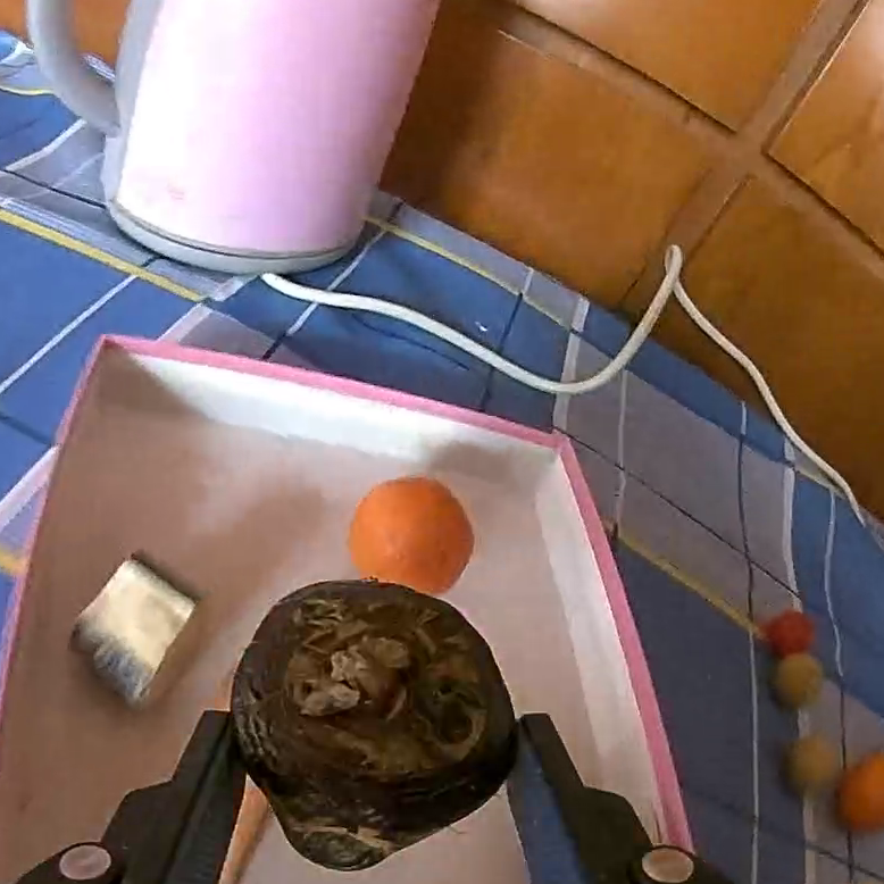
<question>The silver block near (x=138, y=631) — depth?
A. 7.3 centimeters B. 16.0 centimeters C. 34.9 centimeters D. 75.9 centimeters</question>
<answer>B.</answer>
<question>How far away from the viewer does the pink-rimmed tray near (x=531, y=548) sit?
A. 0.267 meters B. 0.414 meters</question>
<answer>A.</answer>
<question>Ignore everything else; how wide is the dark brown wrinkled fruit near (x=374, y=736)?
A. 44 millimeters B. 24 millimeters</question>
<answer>A.</answer>
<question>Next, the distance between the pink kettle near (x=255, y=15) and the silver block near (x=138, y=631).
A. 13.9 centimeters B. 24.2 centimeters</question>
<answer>B.</answer>
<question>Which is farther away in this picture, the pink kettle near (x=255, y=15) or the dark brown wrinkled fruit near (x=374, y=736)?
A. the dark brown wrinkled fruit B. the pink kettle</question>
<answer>B.</answer>
